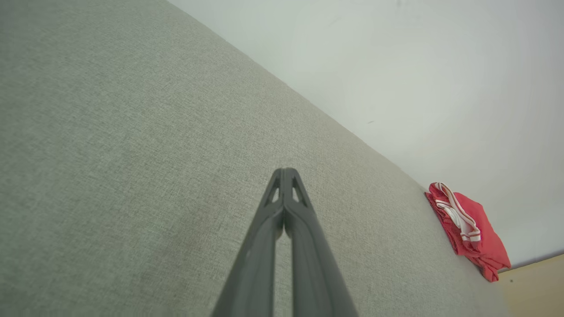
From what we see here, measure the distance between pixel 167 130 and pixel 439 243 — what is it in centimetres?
45.7

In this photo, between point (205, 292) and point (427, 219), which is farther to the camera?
point (427, 219)

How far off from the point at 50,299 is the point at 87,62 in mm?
182

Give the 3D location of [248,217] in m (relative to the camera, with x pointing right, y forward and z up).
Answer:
(-0.026, 0.182, -0.054)

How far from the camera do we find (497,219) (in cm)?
85.1

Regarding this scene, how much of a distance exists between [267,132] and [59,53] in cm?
20.2

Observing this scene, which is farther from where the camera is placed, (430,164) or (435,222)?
(430,164)

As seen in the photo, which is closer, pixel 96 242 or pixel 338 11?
pixel 96 242

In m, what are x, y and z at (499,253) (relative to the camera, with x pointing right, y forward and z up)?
(0.441, 0.403, -0.202)

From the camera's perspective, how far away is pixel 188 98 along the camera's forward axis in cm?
22.2

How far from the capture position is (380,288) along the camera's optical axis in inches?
8.83

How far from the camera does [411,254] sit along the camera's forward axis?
11.41 inches

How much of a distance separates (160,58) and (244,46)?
1.119 feet

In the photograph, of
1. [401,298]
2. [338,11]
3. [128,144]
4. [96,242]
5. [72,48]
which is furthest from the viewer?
[338,11]

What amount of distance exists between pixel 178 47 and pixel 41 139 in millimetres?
187

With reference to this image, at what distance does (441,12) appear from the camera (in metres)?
0.438

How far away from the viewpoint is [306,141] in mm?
299

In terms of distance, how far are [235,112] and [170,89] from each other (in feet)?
0.232

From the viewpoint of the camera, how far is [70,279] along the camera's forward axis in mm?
110

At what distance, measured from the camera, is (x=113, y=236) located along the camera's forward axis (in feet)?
0.421

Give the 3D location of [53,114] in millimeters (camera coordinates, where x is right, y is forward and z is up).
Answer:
(-158, 144, 27)

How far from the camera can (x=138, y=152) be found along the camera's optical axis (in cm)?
16.2

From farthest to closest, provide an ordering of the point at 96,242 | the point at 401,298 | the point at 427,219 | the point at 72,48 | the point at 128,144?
the point at 427,219, the point at 401,298, the point at 72,48, the point at 128,144, the point at 96,242
